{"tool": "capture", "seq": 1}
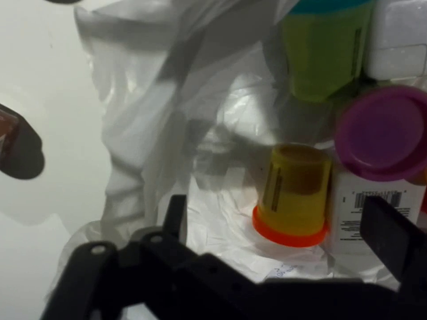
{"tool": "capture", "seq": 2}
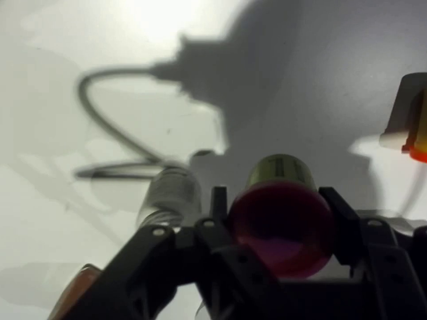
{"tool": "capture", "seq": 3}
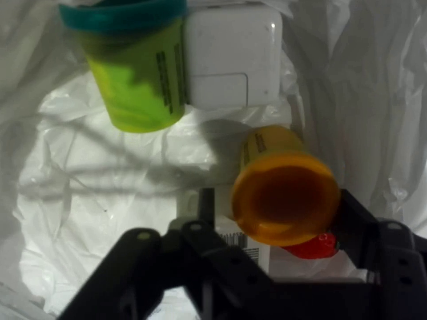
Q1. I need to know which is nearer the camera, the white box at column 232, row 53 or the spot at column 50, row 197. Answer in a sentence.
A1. I'd say the white box at column 232, row 53.

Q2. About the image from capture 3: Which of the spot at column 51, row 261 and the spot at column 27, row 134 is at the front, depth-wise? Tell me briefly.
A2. Should be the spot at column 27, row 134.

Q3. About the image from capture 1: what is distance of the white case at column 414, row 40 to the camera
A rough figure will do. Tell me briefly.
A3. Close to 0.16 metres.

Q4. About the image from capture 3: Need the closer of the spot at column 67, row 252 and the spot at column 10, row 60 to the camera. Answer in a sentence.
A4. Pretty sure it's the spot at column 10, row 60.

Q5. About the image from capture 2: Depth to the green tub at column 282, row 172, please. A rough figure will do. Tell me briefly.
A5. Roughly 0.16 metres.

